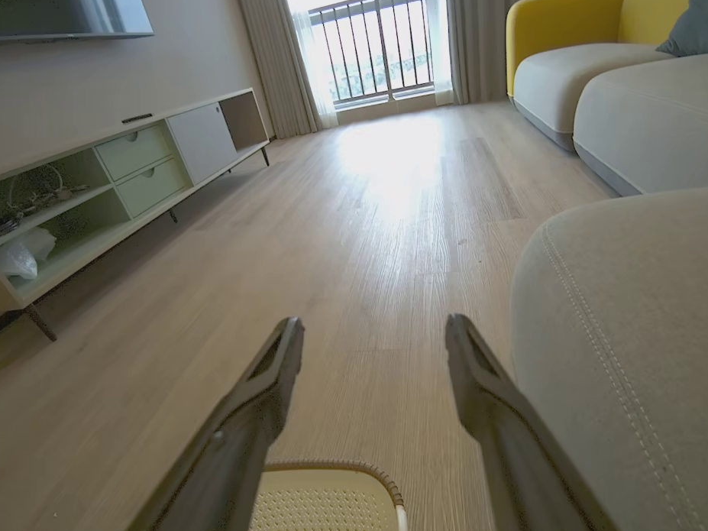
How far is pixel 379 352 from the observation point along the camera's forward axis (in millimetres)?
804

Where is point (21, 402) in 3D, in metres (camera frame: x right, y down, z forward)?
(-0.828, 0.340, 0.944)

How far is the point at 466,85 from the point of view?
3.08 meters

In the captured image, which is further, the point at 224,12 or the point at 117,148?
the point at 224,12

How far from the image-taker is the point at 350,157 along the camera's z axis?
2.30 metres

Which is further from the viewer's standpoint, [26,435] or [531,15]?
[531,15]

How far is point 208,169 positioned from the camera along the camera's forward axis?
1.88m

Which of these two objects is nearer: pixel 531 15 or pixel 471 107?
pixel 531 15

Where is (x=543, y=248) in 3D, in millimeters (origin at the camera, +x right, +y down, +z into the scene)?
(231, -20, 450)

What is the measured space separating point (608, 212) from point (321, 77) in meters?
3.32

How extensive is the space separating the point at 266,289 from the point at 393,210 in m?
0.58

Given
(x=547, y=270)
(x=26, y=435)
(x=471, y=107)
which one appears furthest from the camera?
(x=471, y=107)

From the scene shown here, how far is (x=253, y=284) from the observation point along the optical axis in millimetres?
1191

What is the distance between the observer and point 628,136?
0.99 m

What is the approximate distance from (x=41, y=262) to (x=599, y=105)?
1872 millimetres

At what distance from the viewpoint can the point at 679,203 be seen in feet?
1.26

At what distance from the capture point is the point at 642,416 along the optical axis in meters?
0.23

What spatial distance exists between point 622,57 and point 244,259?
1597mm

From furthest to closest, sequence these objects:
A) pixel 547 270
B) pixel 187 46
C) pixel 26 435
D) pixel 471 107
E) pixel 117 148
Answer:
pixel 471 107 > pixel 187 46 > pixel 117 148 > pixel 26 435 > pixel 547 270

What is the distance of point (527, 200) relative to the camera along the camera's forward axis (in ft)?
4.14

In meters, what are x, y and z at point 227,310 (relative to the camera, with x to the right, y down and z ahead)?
(-0.358, 0.129, 1.091)

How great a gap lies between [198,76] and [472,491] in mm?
2671

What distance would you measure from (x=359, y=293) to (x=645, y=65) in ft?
3.77
